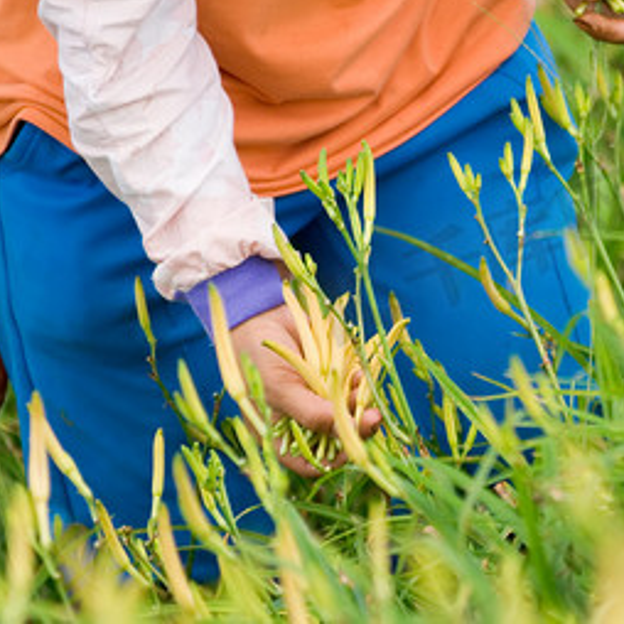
Prompt: More than 4 meters between the camera and the blue trousers? True or false?
Response: False.

Prompt: So how far away from us is the point at (170,214) in this picture? (Unit: m) No need to be exact.
Response: 1.9 meters.

Prompt: Please determine how far apart the point at (170,214) and the blue trousers at (101,256) are. (Unit: m) No need to be exact.
Response: 0.2 meters.

